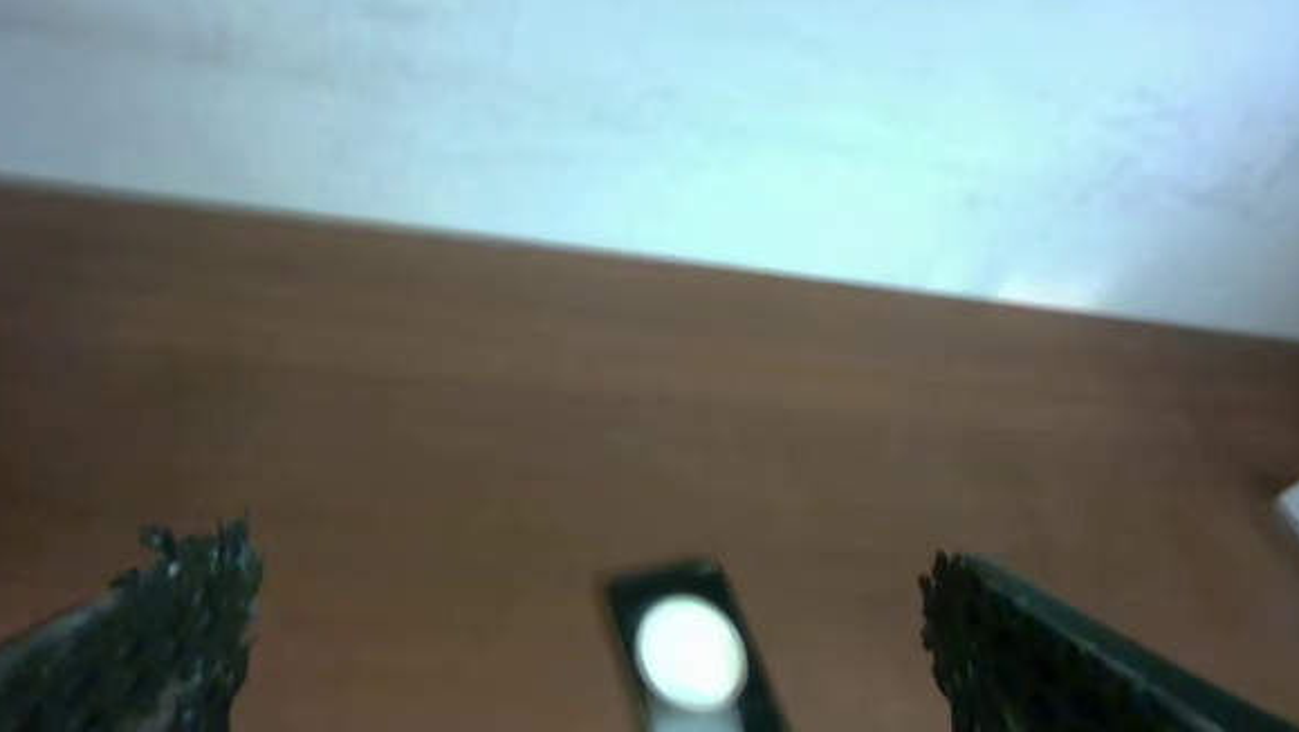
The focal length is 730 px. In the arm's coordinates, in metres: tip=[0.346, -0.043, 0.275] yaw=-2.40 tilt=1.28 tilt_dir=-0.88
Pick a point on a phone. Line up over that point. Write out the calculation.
Phone: at (689, 654)
Where the gripper would land: below the picture
Gap right in the picture ~ 0.092 m
Gap up in the picture ~ 0.111 m
Picture right, in the arm's axes = (cos(yaw), sin(yaw)) = (cos(-2.40), sin(-2.40)) = (-0.737, -0.675)
Picture up, in the arm's axes = (-sin(yaw), cos(yaw)) = (0.675, -0.737)
Move = gap right * picture right + gap up * picture up = 0.092 * (-0.737, -0.675) + 0.111 * (0.675, -0.737) = (0.007, -0.144) m
Goal = tip + move = (0.346, -0.043) + (0.007, -0.144) = (0.353, -0.187) m
Distance to move = sqrt(0.007**2 + (-0.144)**2) = 0.144 m
Already lined up (within 0.02 m)? 0.144 >= 0.02, so no
